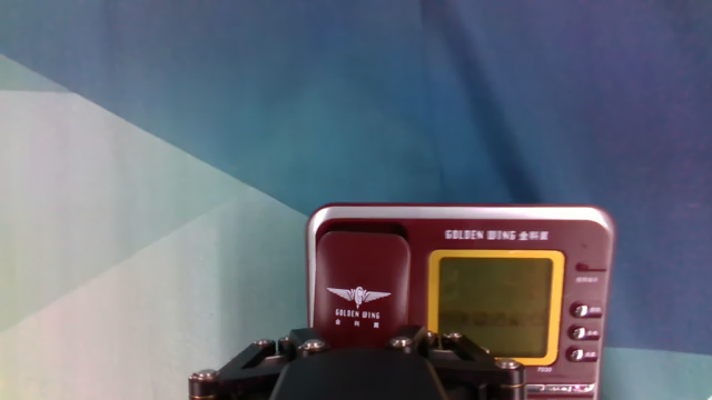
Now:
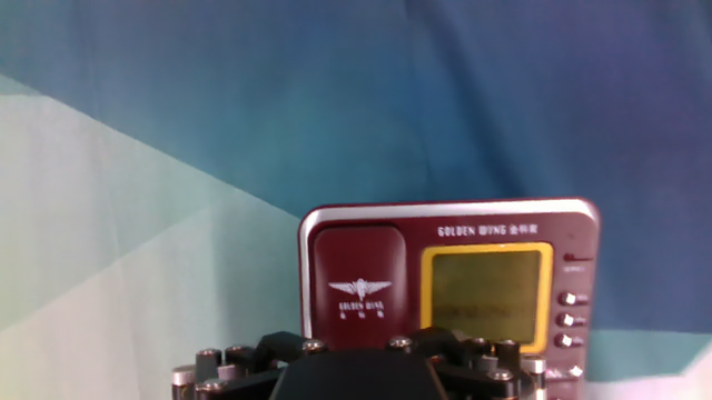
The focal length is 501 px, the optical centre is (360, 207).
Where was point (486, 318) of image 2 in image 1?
[496, 326]
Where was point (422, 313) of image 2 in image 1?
[429, 317]
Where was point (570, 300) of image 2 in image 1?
[582, 312]
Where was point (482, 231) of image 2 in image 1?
[491, 236]
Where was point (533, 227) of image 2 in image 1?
[544, 234]
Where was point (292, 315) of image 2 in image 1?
[299, 314]
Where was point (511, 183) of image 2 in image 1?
[523, 189]
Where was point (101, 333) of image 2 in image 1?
[113, 325]
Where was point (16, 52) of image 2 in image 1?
[46, 49]
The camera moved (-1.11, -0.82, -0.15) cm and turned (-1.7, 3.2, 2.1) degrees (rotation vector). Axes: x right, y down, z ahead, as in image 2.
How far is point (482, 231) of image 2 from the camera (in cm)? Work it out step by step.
In image 1: (491, 236)
Lens distortion: small
Corrected for the turn = (491, 236) rotated by (1.7, -3.2, -2.1) degrees = (462, 217)
Parallax in x = 462 - 482 = -20 px
Pixels from centre = 462 - 360 = 102 px
Depth = (focal length * move right - pixels from centre * move ahead) / parallax = (501 * (-1.11) - 102 * (-0.15)) / (-20) = (-556.11 - (-15.3)) / (-20) = -540.81 / (-20) = 27.0 cm
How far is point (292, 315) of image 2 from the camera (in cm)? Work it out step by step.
In image 1: (299, 314)
Lens distortion: small
Corrected for the turn = (299, 314) rotated by (1.7, -3.2, -2.1) degrees = (275, 302)
Parallax in x = 275 - 292 = -17 px
Pixels from centre = 275 - 360 = -85 px
Depth = (focal length * move right - pixels from centre * move ahead) / parallax = (501 * (-1.11) - (-85) * (-0.15)) / (-17) = (-556.11 - 12.75) / (-17) = -568.86 / (-17) = 33.5 cm
